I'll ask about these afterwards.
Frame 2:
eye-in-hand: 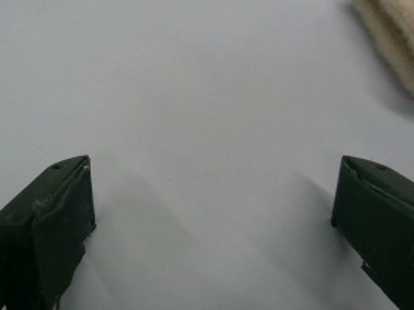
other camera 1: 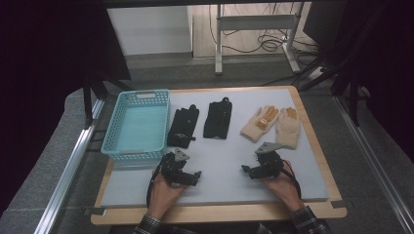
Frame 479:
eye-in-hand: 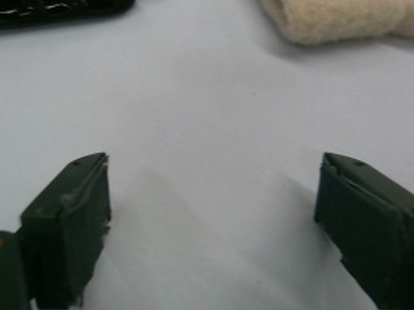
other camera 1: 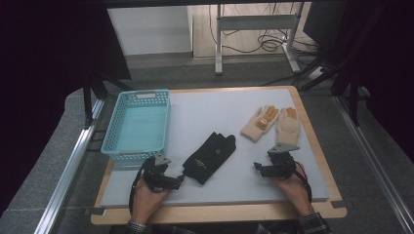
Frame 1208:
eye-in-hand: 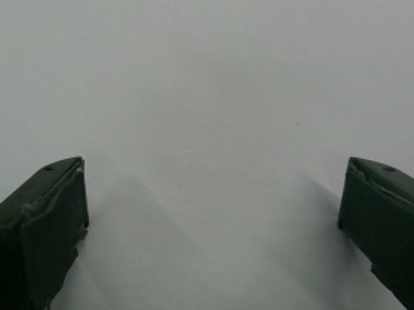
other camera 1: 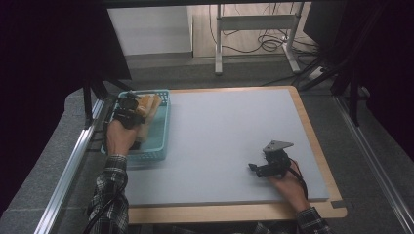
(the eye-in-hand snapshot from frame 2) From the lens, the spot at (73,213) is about 0.075 m away.
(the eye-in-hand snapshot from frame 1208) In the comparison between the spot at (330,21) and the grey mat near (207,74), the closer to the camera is the grey mat near (207,74).
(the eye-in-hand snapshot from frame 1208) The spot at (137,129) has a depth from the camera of 0.119 m.
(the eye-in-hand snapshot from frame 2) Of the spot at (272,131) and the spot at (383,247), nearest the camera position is the spot at (383,247).
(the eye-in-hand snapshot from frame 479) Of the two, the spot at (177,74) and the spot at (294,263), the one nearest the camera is the spot at (294,263).
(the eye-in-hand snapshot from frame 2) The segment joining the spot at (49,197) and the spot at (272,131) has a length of 0.082 m.
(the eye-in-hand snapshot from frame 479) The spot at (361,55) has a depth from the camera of 0.150 m.
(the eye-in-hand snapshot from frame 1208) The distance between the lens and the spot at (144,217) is 0.103 m.
